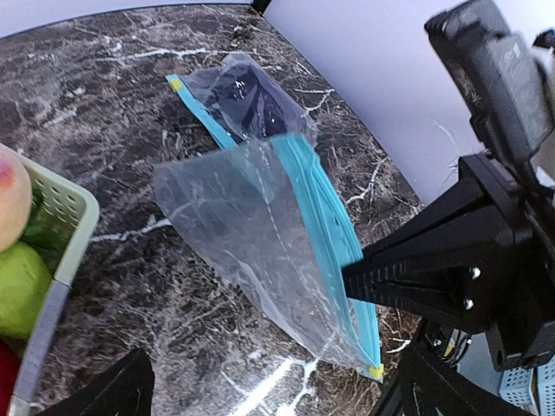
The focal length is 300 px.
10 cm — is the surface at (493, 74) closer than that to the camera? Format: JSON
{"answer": true}
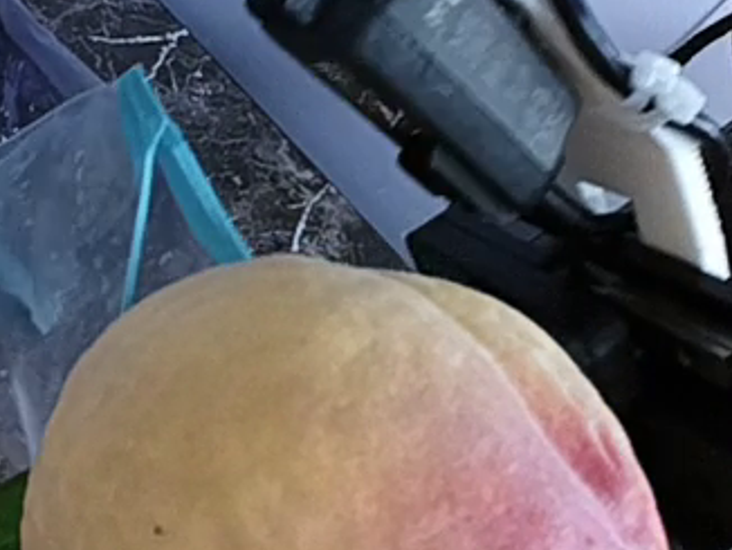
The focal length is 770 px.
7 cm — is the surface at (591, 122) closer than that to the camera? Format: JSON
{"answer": false}
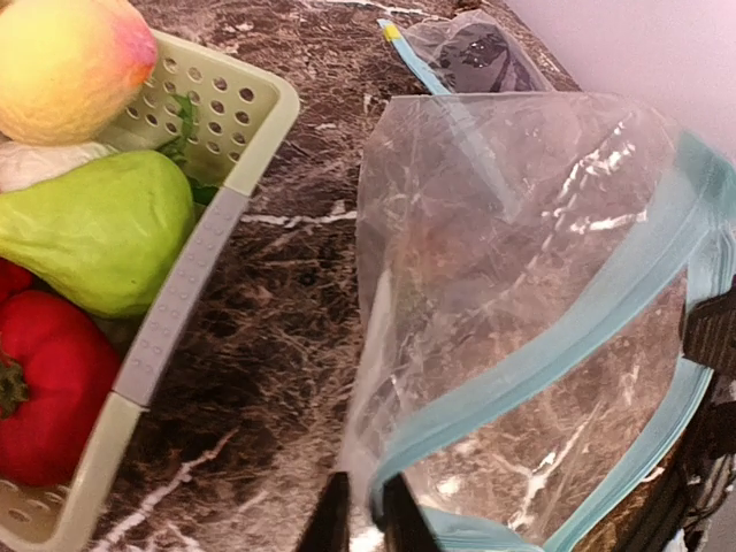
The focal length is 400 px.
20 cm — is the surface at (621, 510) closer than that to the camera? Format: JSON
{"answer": false}
